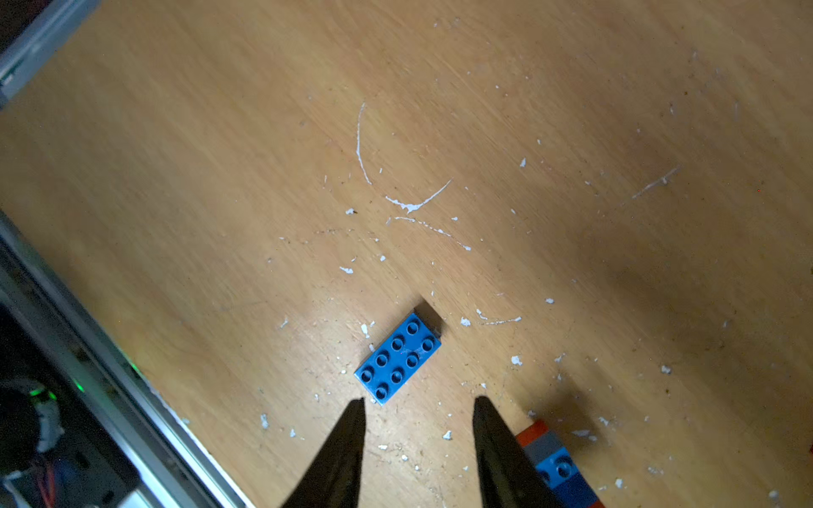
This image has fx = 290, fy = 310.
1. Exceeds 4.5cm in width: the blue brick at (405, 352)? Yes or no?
No.
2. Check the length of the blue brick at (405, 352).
About 6.2cm.
